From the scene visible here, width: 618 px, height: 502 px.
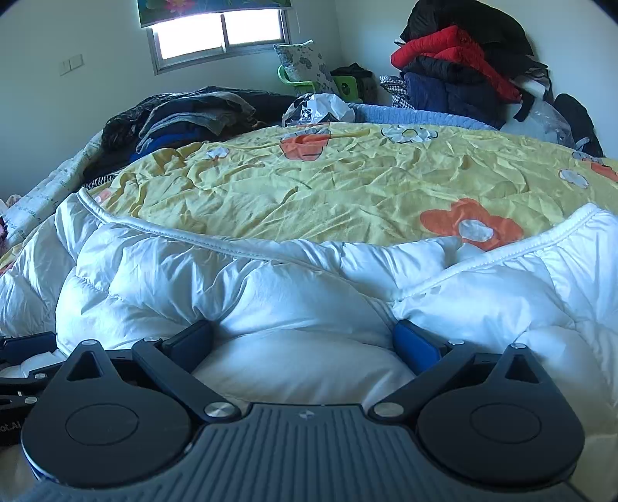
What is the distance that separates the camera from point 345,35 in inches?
79.89

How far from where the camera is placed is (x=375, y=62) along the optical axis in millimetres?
1969

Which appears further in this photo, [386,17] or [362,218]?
[386,17]

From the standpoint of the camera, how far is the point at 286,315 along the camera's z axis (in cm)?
11.9

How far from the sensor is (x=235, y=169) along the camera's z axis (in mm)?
377

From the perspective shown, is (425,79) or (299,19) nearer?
(425,79)

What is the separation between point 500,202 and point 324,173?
0.204m

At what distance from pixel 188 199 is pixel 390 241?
9.95 inches

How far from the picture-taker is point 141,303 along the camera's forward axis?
120 millimetres

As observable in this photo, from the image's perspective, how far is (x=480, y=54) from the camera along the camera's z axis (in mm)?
895

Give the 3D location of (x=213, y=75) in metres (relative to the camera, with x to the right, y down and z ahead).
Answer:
(-0.654, -1.313, 1.685)

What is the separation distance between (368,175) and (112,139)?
2.767ft

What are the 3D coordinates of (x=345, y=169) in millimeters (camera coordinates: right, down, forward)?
(50, -109, 340)

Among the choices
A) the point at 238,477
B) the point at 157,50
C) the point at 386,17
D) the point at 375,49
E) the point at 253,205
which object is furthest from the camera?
the point at 375,49

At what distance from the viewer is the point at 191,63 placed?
5.104ft

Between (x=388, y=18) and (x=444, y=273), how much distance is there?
2486 mm

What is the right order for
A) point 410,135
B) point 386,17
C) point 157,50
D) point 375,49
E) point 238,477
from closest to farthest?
point 238,477 → point 410,135 → point 157,50 → point 386,17 → point 375,49

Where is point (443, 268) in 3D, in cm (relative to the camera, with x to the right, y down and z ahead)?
(6.7, 0.5, 12.7)

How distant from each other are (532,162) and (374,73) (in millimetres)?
2269

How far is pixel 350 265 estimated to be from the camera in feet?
0.461

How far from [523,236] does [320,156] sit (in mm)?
283

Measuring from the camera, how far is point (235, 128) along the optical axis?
1.997ft

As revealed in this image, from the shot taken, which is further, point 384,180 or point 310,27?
point 310,27
